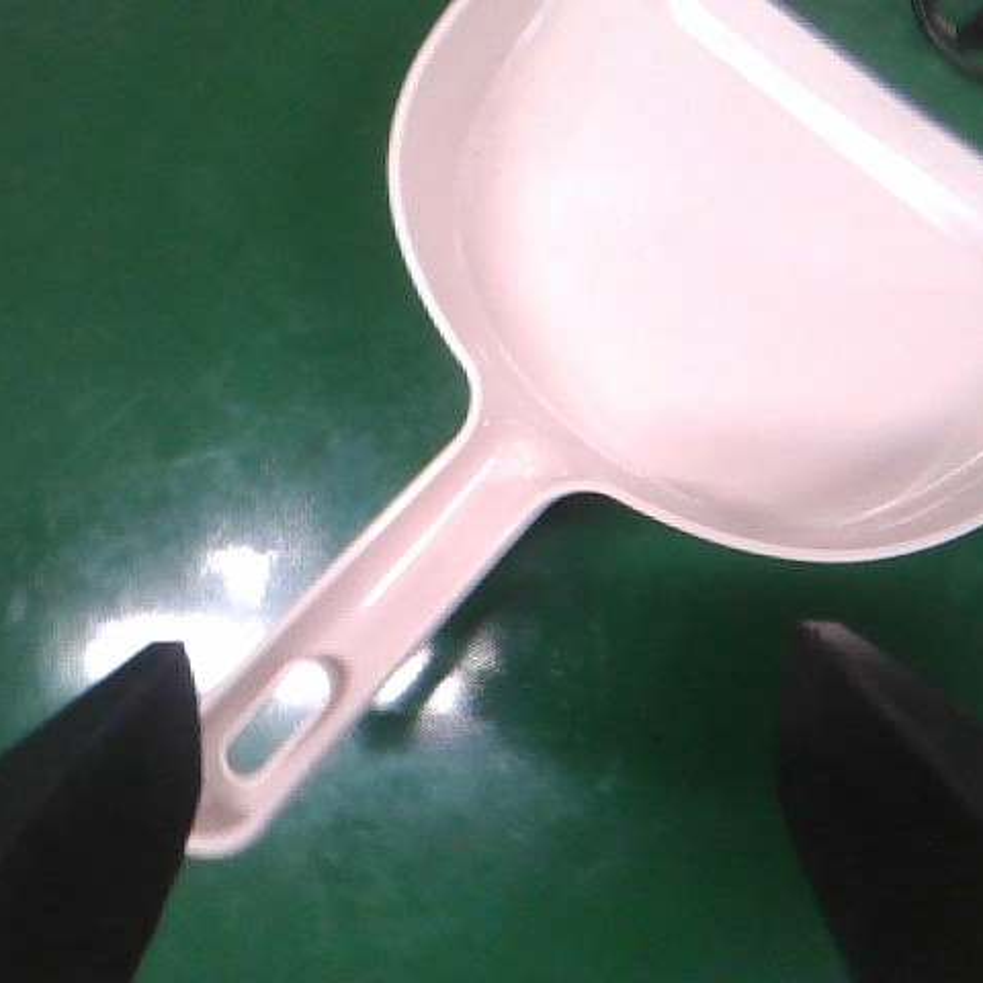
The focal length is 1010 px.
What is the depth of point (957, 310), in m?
0.316
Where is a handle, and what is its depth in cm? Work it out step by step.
Location: (451, 523)
Edge pixels: (306, 594), (393, 670)
Size in pixels = √((393 - 306)² + (670 - 594)²) = 116 px
Actual size ≈ 2.8 cm
Depth = focal length × actual size / size in pixels = 1010 × 2.8 / 116 = 24.4 cm
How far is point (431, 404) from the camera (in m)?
0.331
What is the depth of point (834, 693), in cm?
10.3
